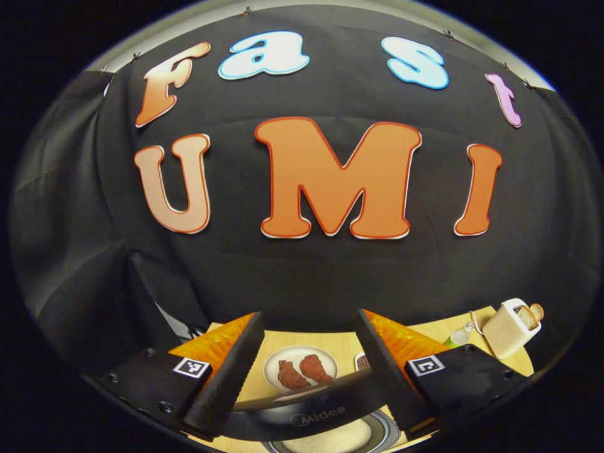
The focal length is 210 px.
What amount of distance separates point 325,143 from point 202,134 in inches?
11.66

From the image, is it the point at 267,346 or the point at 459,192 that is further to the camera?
the point at 267,346

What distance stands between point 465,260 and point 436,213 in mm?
231

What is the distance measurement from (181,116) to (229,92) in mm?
150

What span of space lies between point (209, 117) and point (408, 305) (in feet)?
2.731

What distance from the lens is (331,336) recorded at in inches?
22.01

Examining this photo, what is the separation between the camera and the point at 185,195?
0.478m

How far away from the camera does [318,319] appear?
0.600 metres

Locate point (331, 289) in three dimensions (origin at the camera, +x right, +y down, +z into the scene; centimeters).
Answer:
(8.2, 20.2, 53.7)

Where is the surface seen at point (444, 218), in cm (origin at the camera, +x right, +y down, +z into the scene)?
(36.4, -2.6, 42.2)

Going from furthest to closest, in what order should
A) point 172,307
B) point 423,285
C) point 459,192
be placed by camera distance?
1. point 172,307
2. point 423,285
3. point 459,192

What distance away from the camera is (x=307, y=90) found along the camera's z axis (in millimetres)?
344

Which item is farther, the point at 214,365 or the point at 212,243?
the point at 212,243

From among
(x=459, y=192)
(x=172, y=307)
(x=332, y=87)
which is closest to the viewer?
(x=332, y=87)

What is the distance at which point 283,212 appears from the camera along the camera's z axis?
0.455 meters

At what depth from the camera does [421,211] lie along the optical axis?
422 millimetres

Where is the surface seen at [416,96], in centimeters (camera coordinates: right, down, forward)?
(26.2, -34.5, 31.5)

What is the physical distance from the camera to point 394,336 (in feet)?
0.322

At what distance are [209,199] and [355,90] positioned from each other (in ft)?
1.498

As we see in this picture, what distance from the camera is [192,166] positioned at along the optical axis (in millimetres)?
435

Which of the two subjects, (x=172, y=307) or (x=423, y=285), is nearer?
(x=423, y=285)

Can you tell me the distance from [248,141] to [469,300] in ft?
3.036

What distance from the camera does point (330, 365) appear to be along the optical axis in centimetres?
42.8
